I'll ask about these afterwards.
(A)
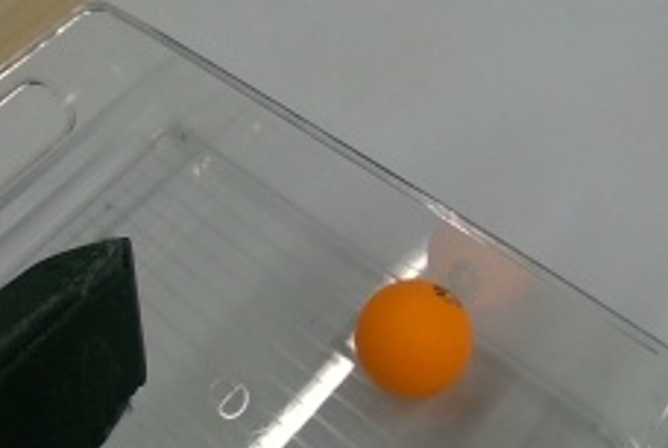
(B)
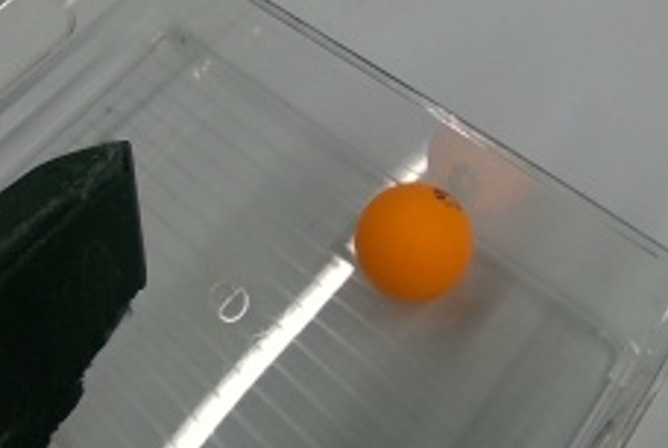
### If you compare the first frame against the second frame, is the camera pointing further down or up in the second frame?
down

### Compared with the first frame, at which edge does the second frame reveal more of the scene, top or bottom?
bottom

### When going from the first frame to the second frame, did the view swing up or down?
down

